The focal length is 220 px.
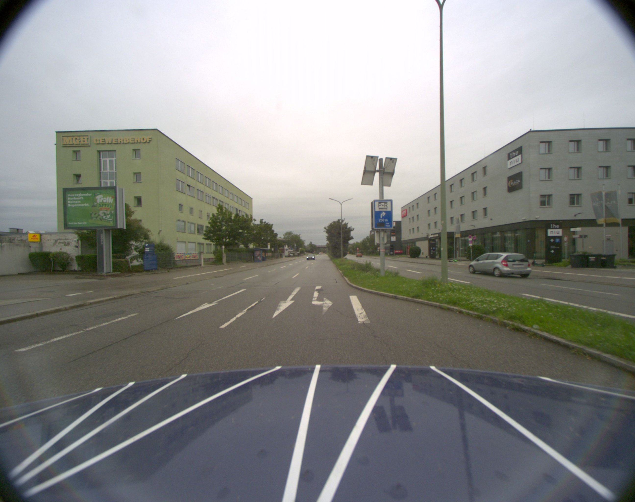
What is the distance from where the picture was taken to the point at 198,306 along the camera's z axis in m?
7.80

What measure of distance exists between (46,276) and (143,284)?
31.9 ft

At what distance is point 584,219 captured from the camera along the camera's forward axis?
26018 millimetres

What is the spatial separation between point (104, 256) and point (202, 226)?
96.5ft

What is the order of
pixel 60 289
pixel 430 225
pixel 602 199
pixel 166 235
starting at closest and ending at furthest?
pixel 60 289 → pixel 602 199 → pixel 166 235 → pixel 430 225

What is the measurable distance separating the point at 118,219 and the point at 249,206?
5502 centimetres

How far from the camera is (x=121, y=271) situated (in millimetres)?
16166

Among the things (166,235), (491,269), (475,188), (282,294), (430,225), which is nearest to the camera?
(282,294)

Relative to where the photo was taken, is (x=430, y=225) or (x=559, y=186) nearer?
(x=559, y=186)

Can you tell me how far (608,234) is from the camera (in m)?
25.9

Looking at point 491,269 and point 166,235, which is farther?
point 166,235

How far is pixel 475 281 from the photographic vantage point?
12.3 metres

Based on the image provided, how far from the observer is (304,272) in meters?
19.5

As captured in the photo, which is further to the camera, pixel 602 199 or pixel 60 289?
pixel 602 199

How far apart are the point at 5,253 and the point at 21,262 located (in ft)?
3.52

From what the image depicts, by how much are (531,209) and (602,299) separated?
987 inches

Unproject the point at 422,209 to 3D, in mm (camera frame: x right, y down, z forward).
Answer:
(25994, -11101, 56028)

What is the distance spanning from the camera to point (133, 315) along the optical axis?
682 centimetres

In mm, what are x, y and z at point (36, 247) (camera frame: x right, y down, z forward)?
(-22126, -485, 17464)

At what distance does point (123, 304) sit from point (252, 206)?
65228 millimetres

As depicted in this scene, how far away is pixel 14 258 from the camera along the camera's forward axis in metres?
16.2

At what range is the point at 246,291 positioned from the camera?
34.3 feet

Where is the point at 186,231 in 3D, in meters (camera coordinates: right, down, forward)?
(-22.08, -3.68, 37.16)
